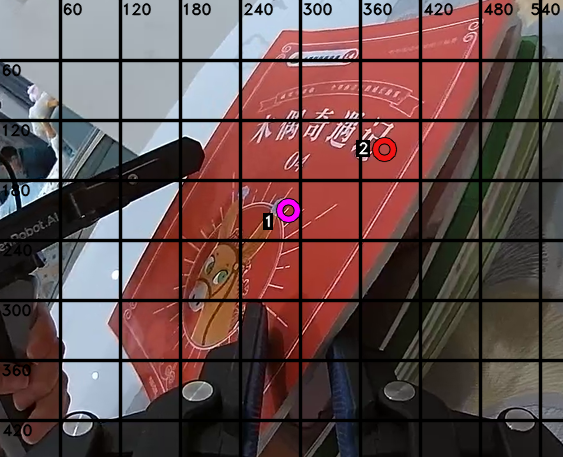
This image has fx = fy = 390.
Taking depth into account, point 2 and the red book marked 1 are 44 millimetres apart.
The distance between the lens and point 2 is 132 millimetres.
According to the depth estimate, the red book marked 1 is 153 millimetres from the camera.
